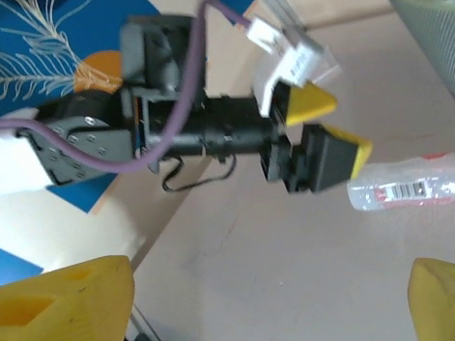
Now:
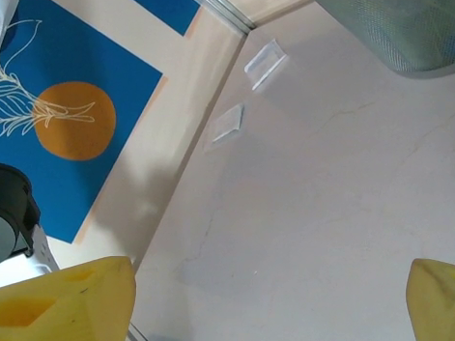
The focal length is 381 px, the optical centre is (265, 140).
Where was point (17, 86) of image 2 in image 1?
[65, 46]
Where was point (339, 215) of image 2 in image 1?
[382, 244]
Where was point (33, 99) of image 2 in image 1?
[78, 61]
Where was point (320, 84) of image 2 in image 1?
[374, 103]
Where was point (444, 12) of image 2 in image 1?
out of view
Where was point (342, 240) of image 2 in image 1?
[383, 270]
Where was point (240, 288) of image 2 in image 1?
[260, 295]
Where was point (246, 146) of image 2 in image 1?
hidden
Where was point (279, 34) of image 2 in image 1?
[333, 42]
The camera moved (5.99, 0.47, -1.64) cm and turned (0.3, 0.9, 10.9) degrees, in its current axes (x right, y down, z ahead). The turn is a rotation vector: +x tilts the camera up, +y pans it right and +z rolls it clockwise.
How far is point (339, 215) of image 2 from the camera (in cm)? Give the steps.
Same point in image 1: (382, 244)
Lens distortion: small
Corrected for the turn = (382, 244) rotated by (-0.3, -0.9, -10.9) degrees = (393, 222)
Shift in x = 393 - 339 = 54 px
Pixels from centre = 393 - 265 = 128 px
Depth = (focal length * move right - pixels from centre * move ahead) / shift = (381 * 5.99 - 128 * (-1.64)) / 54 = (2282.19 - (-209.92)) / 54 = 2492.11 / 54 = 46.2 cm
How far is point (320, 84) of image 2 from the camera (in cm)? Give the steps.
Same point in image 1: (374, 103)
Lens distortion: small
Corrected for the turn = (374, 103) rotated by (-0.3, -0.9, -10.9) degrees = (359, 86)
Shift in x = 359 - 320 = 39 px
Pixels from centre = 359 - 265 = 94 px
Depth = (focal length * move right - pixels from centre * move ahead) / shift = (381 * 5.99 - 94 * (-1.64)) / 39 = (2282.19 - (-154.16)) / 39 = 2436.35 / 39 = 62.5 cm
